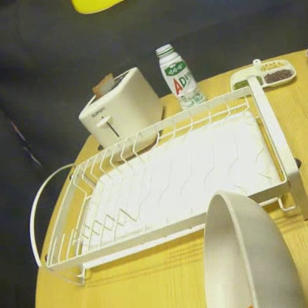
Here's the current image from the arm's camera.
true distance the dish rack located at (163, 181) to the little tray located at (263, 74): 35.9 centimeters
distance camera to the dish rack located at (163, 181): 42.9 centimeters
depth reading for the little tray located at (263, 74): 54.3 centimeters
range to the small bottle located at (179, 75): 54.6 centimeters
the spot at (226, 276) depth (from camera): 19.4 centimeters
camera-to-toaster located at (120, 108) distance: 52.5 centimeters
